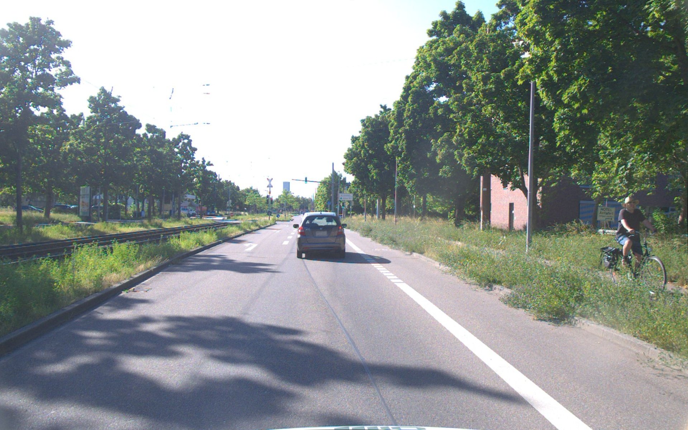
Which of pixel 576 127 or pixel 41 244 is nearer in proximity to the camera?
pixel 576 127

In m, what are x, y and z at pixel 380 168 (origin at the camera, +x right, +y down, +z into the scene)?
(3.05, -4.04, 56.99)

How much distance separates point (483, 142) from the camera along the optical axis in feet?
77.5

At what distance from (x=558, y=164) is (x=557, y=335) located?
18979 millimetres

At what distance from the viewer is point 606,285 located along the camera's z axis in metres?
8.86

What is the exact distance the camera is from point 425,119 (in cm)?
3390

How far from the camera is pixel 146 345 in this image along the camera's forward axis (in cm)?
669

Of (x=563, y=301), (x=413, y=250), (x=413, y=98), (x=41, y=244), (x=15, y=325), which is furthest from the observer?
(x=413, y=98)

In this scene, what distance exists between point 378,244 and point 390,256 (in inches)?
252

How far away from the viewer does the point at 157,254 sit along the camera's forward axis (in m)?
16.9

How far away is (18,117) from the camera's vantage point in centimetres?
2787

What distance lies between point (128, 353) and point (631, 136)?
1390 cm

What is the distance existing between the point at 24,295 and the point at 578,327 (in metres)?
7.45

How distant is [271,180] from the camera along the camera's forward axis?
7650cm

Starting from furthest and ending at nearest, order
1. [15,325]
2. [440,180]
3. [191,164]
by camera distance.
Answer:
[191,164], [440,180], [15,325]

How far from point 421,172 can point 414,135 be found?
245 centimetres

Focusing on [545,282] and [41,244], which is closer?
[545,282]

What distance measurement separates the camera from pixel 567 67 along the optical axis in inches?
494

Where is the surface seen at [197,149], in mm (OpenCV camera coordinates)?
(-16750, -6500, 63667)

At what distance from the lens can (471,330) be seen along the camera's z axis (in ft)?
25.3

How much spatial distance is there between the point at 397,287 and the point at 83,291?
5893 mm

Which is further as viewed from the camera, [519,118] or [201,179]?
[201,179]

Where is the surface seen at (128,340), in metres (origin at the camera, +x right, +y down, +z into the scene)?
(-2.64, 1.47, 6.89)
